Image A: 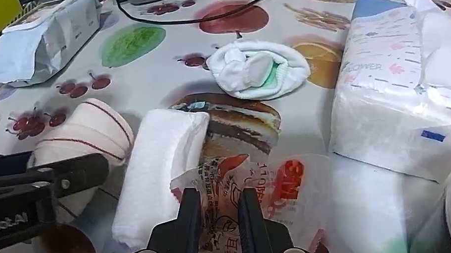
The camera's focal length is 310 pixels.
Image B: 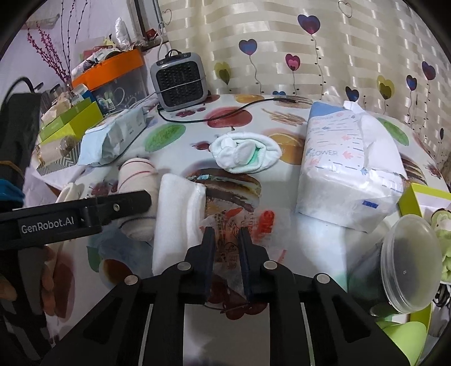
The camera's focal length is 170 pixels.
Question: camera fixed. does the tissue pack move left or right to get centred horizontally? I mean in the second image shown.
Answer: left

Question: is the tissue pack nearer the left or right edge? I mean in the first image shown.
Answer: left

